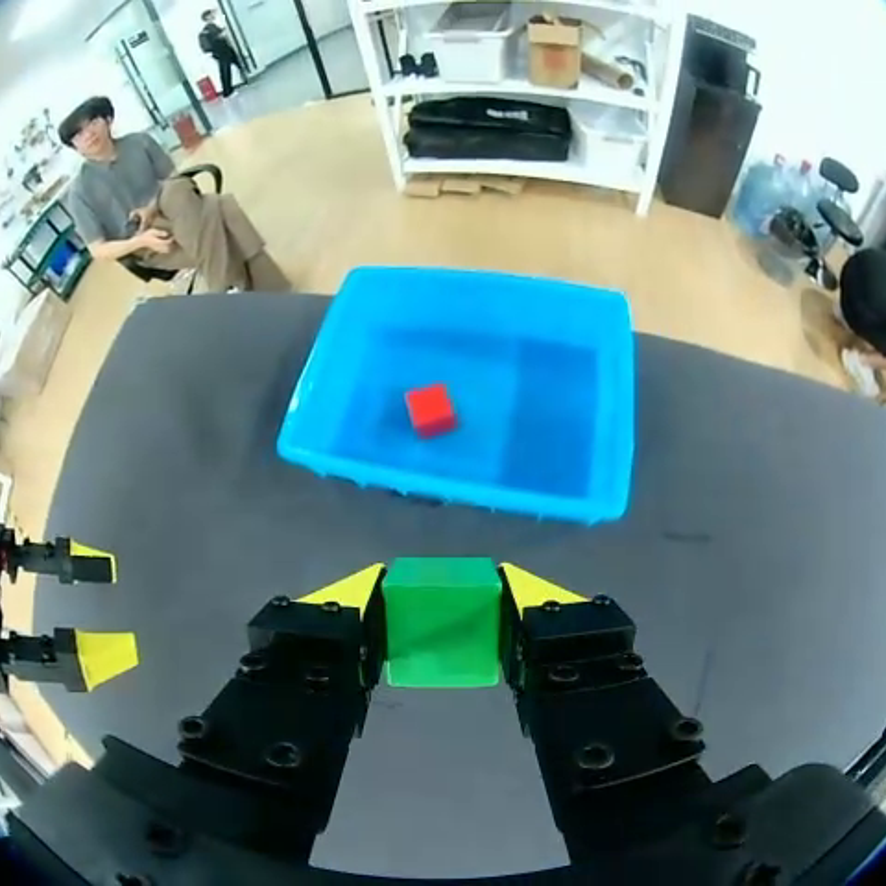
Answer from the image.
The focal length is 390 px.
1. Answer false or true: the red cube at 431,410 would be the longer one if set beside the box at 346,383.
false
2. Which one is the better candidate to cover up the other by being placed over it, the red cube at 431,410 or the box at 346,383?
the box
